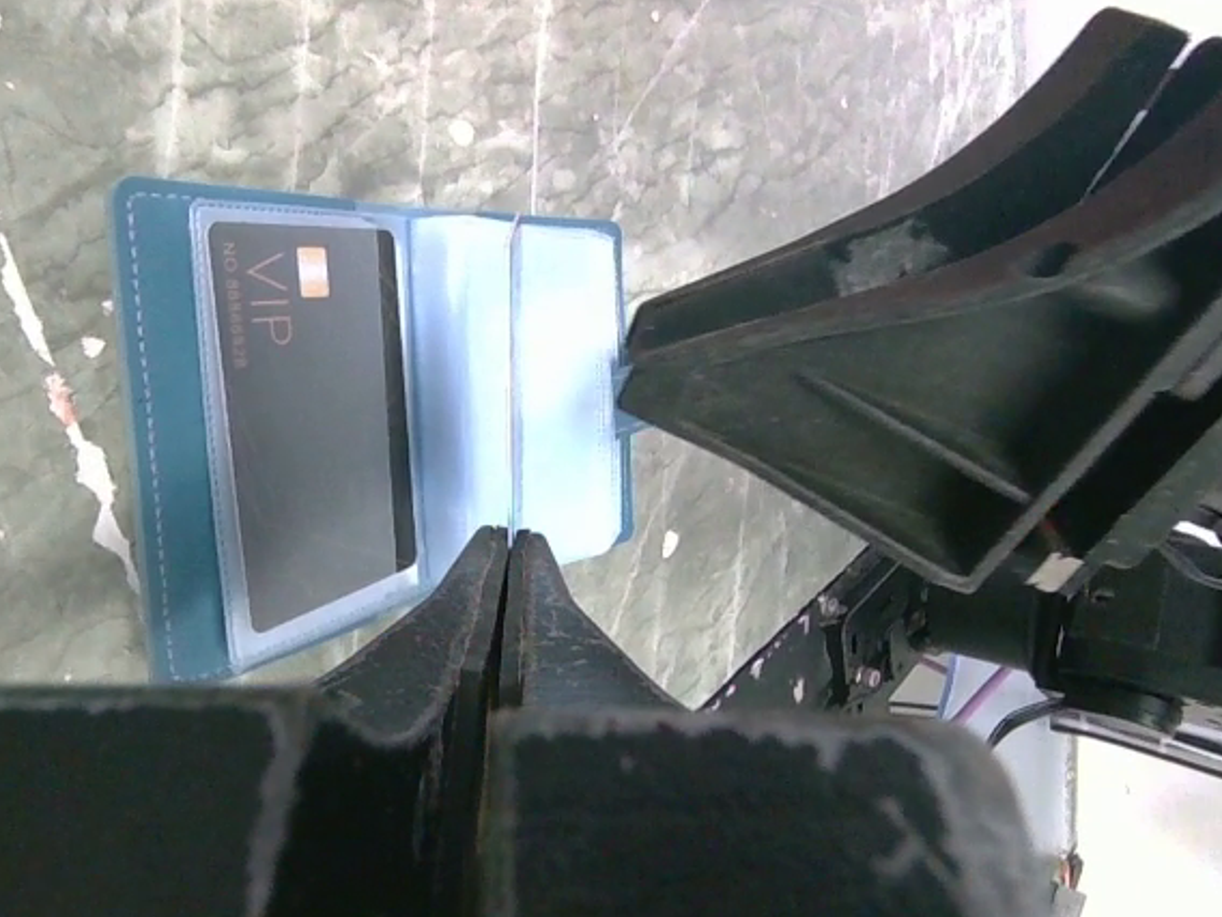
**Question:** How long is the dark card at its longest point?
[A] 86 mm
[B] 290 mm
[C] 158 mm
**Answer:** A

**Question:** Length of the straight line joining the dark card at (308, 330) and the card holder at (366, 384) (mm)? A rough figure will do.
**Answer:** 20 mm

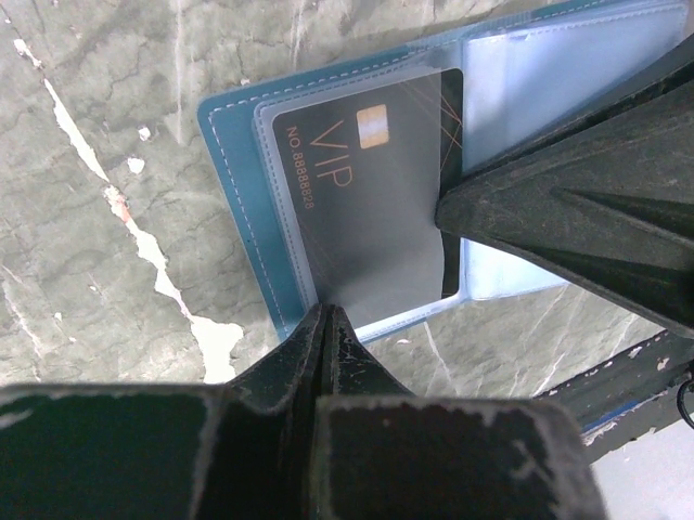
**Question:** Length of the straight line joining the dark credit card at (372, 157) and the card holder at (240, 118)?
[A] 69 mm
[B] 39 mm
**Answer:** B

